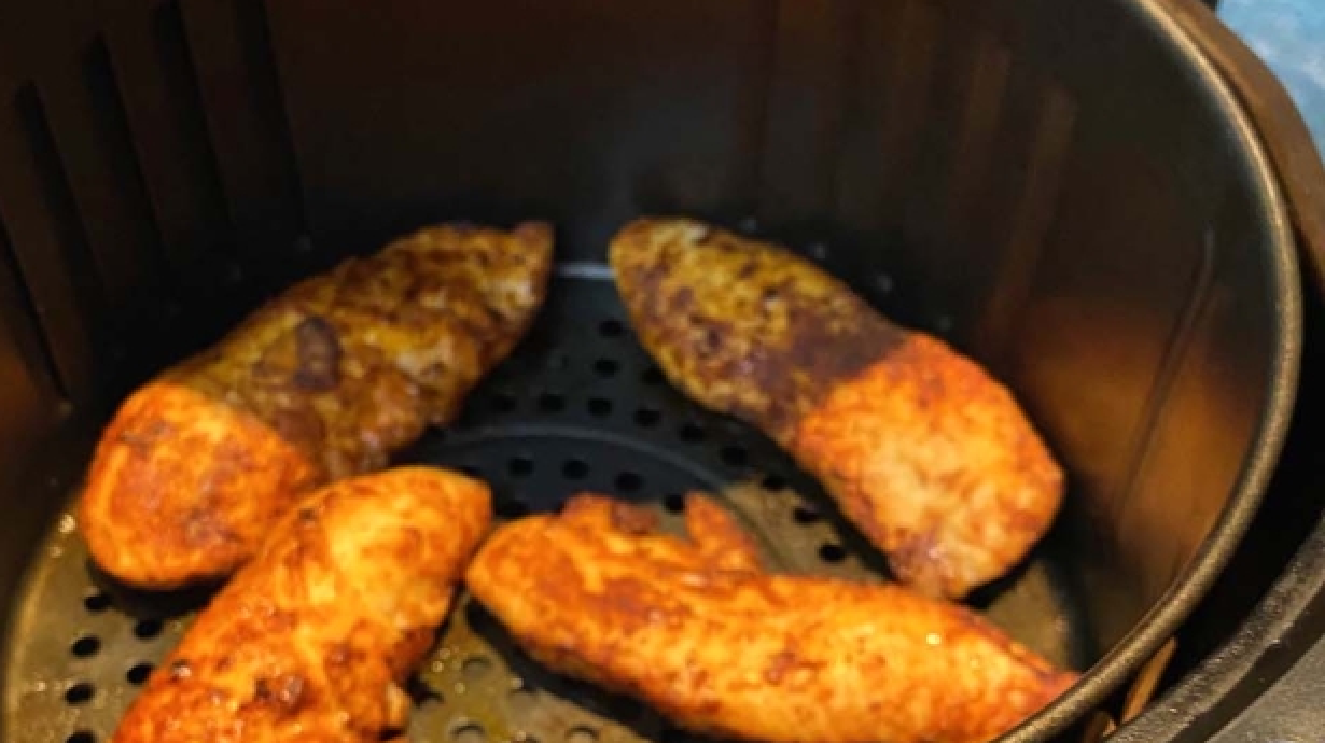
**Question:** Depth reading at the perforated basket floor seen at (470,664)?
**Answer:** ~42.1 cm

